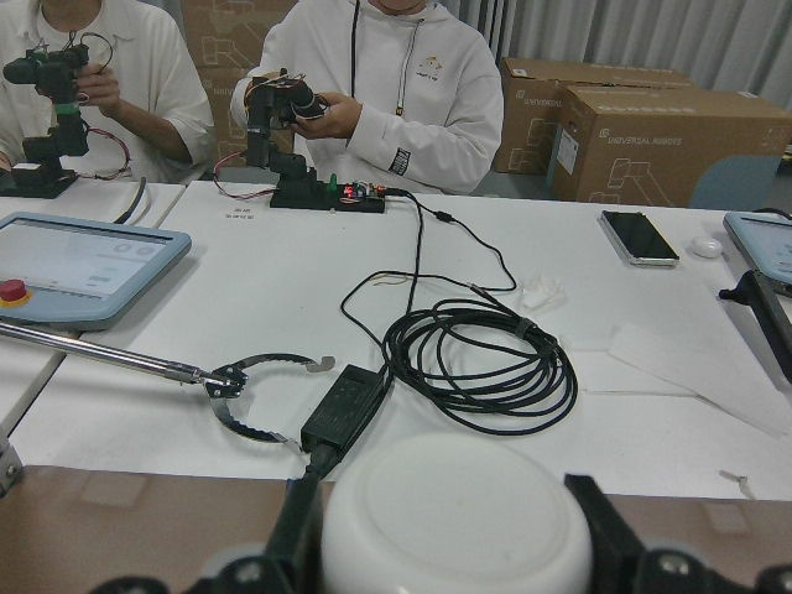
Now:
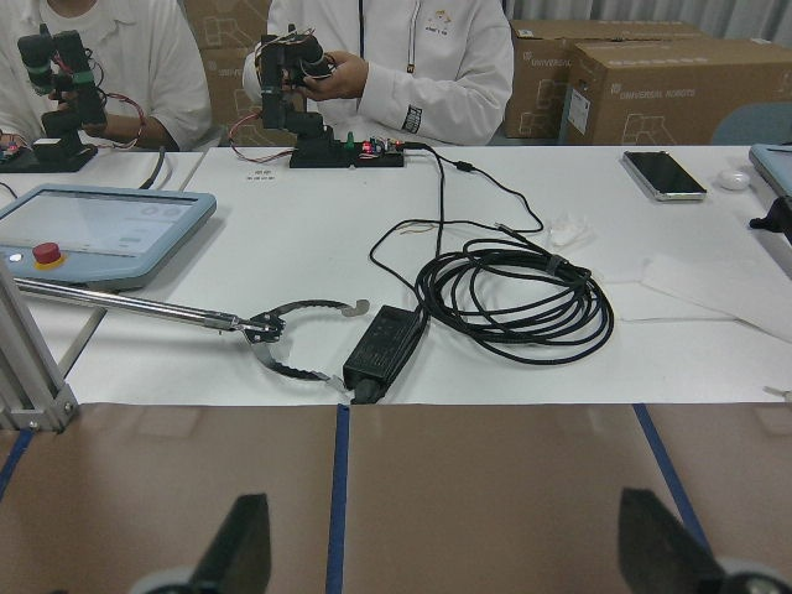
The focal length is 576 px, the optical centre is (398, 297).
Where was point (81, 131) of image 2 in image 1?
[63, 157]
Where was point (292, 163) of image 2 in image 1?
[273, 203]
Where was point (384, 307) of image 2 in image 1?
[348, 366]
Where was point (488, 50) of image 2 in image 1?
[478, 99]
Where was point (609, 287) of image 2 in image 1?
[576, 355]
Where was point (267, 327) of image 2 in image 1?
[229, 381]
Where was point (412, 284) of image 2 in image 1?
[380, 340]
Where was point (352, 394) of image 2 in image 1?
[308, 458]
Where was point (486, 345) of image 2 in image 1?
[448, 412]
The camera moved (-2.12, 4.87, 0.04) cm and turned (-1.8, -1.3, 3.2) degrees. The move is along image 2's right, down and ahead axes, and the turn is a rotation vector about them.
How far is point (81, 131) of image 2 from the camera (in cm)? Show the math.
Match in image 1: (63, 157)
Lens distortion: small
Without the rotation = (63, 157) rotated by (1.8, 1.3, -3.2) degrees = (70, 158)
Parallax in y = 158 − 131 = 27 px
Pixels from centre = 158 − 297 = -139 px
Depth = (focal length × move down − pixels from centre × move ahead) ÷ parallax = (576 × 4.87 − (-139) × 0.04) ÷ 27 = (2805.12 − (-5.56)) ÷ 27 = 2810.68 ÷ 27 = 104.1 cm
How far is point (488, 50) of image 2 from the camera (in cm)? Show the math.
Match in image 1: (478, 99)
Lens distortion: small
Without the rotation = (478, 99) rotated by (1.8, 1.3, -3.2) degrees = (480, 73)
Parallax in y = 73 − 50 = 23 px
Pixels from centre = 73 − 297 = -224 px
Depth = (focal length × move down − pixels from centre × move ahead) ÷ parallax = (576 × 4.87 − (-224) × 0.04) ÷ 23 = (2805.12 − (-8.96)) ÷ 23 = 2814.08 ÷ 23 = 122.4 cm
